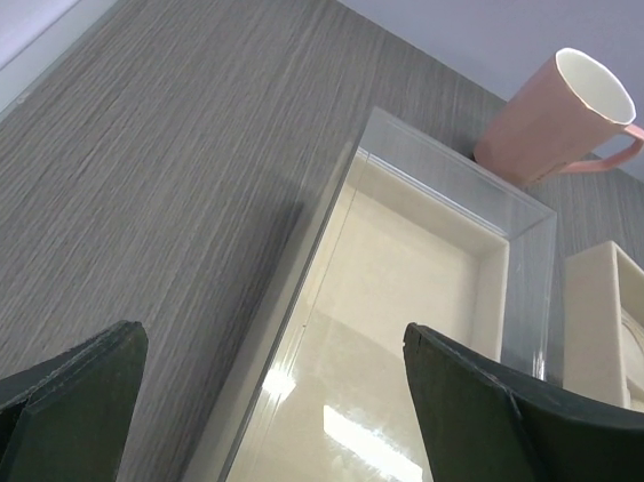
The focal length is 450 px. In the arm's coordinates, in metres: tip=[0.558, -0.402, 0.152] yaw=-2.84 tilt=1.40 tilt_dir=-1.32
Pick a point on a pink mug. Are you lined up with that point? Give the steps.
Pink mug: at (573, 105)
Spot straight below the gripper: (208, 411)
Offset right in the image ≈ 0.249 m
Offset up in the image ≈ 0.228 m
Image right, in the arm's axes = (cos(yaw), sin(yaw)) = (cos(-2.84), sin(-2.84)) = (-0.955, -0.297)
Image up, in the arm's axes = (-sin(yaw), cos(yaw)) = (0.297, -0.955)
Move = offset right × image right + offset up × image up = 0.249 × (-0.955, -0.297) + 0.228 × (0.297, -0.955) = (-0.170, -0.292) m
Target = tip + move = (0.558, -0.402) + (-0.170, -0.292) = (0.388, -0.694) m
Distance to move = √((-0.170)² + (-0.292)²) = 0.338 m
Lined up (within 0.02 m)? 0.338 ≥ 0.02, so no
